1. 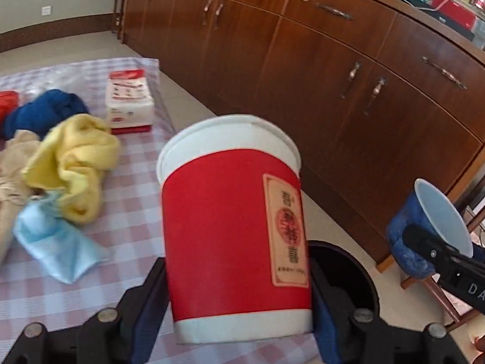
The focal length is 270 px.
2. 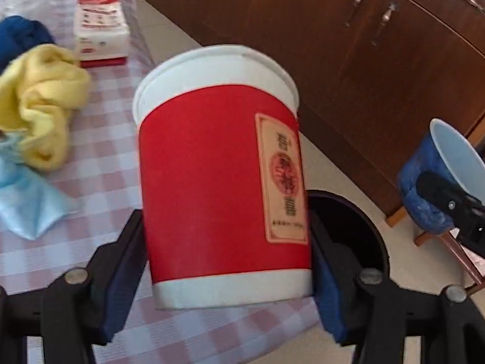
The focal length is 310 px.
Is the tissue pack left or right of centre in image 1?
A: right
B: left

B: left

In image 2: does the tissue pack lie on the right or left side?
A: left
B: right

A: left

